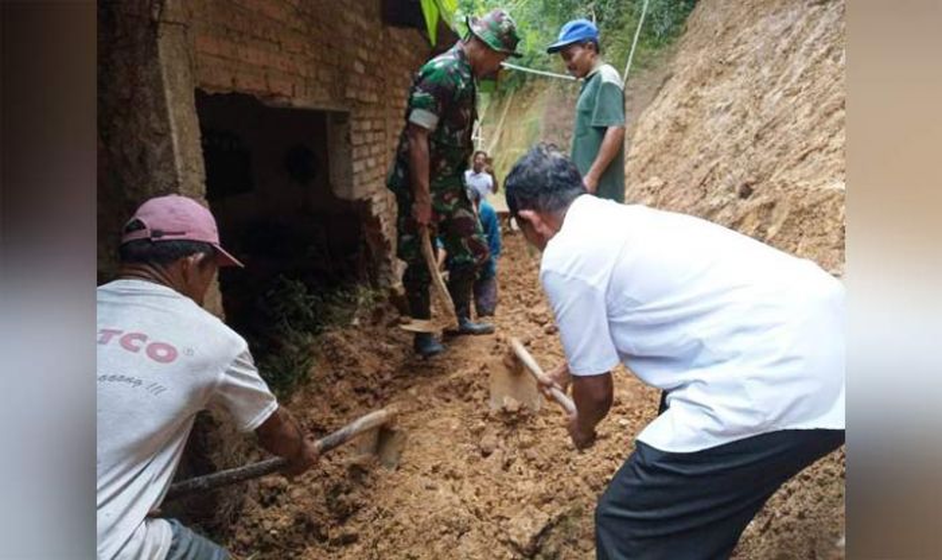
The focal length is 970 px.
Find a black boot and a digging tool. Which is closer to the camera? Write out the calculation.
Black boot: pixel (423, 312), depth ~ 431.6 cm
Digging tool: pixel (320, 444), depth ~ 302.4 cm
Compare the depths: 302.4 < 431.6
Answer: digging tool
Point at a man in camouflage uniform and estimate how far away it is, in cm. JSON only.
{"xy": [446, 168], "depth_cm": 416.8}
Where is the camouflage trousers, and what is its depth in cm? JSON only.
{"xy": [447, 230], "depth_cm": 430.1}
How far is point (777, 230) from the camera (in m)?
3.486
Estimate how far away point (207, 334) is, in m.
2.521
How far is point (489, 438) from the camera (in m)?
3.436
